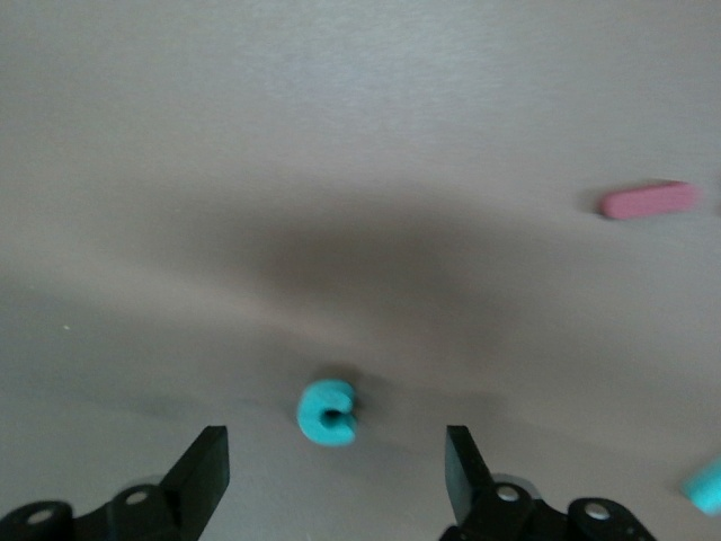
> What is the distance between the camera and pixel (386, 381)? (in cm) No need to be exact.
17 cm.
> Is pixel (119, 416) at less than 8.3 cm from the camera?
No.
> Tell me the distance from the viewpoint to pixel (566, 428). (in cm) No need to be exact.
17 cm.
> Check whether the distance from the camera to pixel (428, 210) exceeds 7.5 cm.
Yes.
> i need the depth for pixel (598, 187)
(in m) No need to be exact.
0.15 m.
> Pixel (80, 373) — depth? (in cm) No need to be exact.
17 cm.
